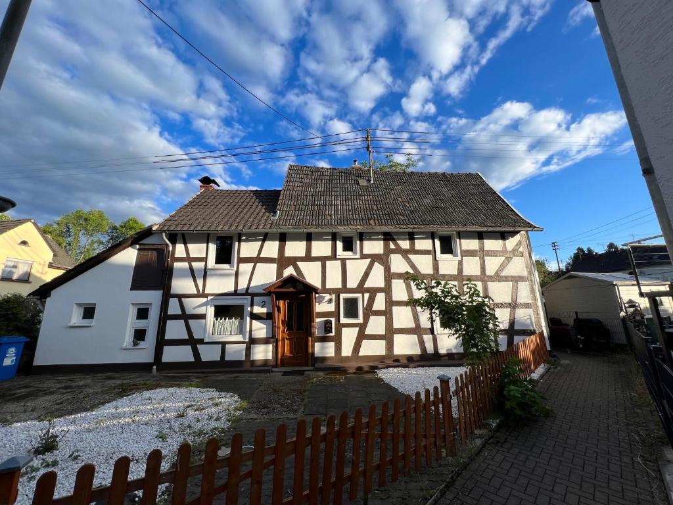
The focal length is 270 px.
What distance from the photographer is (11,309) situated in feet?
29.3

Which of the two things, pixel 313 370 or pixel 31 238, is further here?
pixel 31 238

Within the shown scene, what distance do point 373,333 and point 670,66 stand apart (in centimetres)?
867

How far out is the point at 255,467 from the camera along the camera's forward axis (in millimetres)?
2182

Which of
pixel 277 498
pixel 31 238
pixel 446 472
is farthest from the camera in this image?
pixel 31 238

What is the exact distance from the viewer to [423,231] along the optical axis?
10078 mm

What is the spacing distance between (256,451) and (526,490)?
311 centimetres

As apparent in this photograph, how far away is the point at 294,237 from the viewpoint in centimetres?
994

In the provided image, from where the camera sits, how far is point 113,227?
35781mm

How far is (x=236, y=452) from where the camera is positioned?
2061mm

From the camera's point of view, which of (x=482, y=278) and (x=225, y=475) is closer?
(x=225, y=475)

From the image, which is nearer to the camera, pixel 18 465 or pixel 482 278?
pixel 18 465

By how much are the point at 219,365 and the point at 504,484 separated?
8158 mm

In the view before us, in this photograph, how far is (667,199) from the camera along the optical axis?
1.70m

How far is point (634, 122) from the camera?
7.45 feet

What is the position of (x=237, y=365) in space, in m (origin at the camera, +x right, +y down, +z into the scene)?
(-3.25, 3.73, 8.75)

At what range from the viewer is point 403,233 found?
10.1 meters

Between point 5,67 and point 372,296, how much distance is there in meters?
9.04

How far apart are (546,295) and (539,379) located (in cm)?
1304

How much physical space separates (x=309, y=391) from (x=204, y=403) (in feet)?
7.46

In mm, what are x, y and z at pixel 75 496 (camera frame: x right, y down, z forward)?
(-1517, 1417, 1548)

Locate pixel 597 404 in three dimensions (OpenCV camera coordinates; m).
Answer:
(5.52, 3.21, 5.63)

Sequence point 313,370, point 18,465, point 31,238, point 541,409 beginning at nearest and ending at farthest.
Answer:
point 18,465
point 541,409
point 313,370
point 31,238
